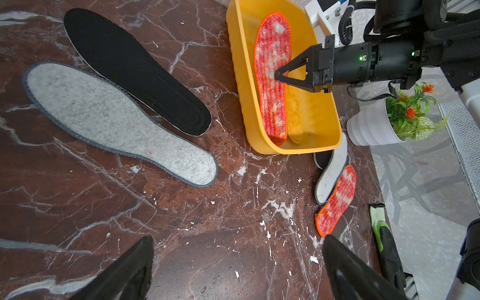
1. Someone who gets it wrong says the grey felt insole near (x=116, y=122) is on which side of the gripper in the camera view, right or left?
1) right
2) left
1) right
2. To line the grey felt insole near (x=116, y=122) up horizontally with the red-orange mottled insole near (x=272, y=109) in the image, which way should it not slide, right or left?
1) left
2) right
1) left
3. Suppose scene points in front of the lens get negative z values. Which object's z is the maximum of the two, the red-orange mottled insole near (x=272, y=109) or the grey felt insole near (x=116, y=122)?
1) the grey felt insole
2) the red-orange mottled insole
1) the grey felt insole
4. In a depth visualization where nearer surfaces are drawn brighter, which would appear darker, the grey felt insole near (x=116, y=122) or the red-orange mottled insole near (x=272, y=109)?
1) the red-orange mottled insole
2) the grey felt insole
1) the red-orange mottled insole
5. With the camera held level facing south, which way from centre lies the black insole near (x=134, y=69), east or west?
1) east
2) west
1) east
6. If the photo were flipped upside down, which of the black insole near (x=134, y=69) or the grey felt insole near (x=116, y=122) would end up nearer the top edge?
1) the grey felt insole
2) the black insole
1) the grey felt insole
